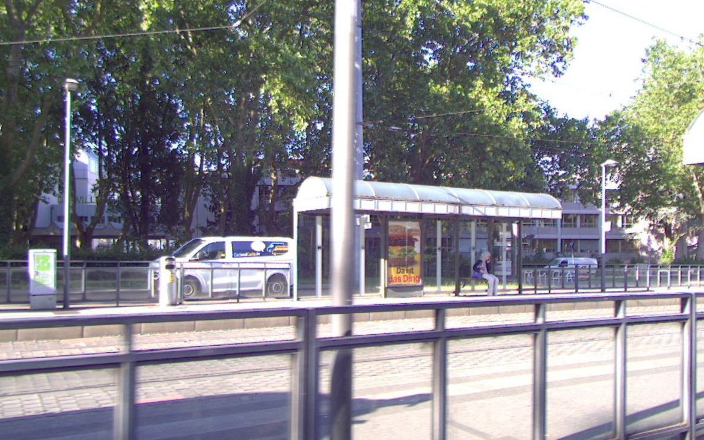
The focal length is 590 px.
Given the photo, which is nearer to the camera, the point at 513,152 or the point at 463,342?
the point at 463,342

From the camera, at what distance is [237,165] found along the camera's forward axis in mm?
30655

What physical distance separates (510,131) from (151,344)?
932 inches

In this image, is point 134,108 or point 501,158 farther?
point 134,108

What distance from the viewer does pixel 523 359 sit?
6.59 m

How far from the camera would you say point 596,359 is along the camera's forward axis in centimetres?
668

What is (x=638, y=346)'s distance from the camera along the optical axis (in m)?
7.62

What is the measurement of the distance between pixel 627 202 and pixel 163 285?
2091 inches

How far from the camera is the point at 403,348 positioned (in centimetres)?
904

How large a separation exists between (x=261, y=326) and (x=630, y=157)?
48572mm

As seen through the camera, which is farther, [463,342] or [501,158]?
[501,158]

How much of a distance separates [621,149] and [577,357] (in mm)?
53564

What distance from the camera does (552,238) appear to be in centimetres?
7762

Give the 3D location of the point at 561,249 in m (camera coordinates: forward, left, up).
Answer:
(73.81, -25.61, -3.53)

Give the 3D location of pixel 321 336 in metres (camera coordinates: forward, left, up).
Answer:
(10.21, 0.54, -1.95)

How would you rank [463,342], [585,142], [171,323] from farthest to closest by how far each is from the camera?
[585,142], [171,323], [463,342]

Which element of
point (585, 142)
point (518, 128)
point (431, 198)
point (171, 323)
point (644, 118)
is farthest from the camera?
point (644, 118)

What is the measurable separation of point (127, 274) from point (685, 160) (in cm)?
2459

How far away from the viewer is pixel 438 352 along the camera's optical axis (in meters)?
8.79

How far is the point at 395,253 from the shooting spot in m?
17.0

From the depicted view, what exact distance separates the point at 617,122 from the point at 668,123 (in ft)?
12.7

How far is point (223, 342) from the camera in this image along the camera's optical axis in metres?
9.37

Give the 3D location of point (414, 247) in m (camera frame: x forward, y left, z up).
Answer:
(17.36, -1.81, -0.77)
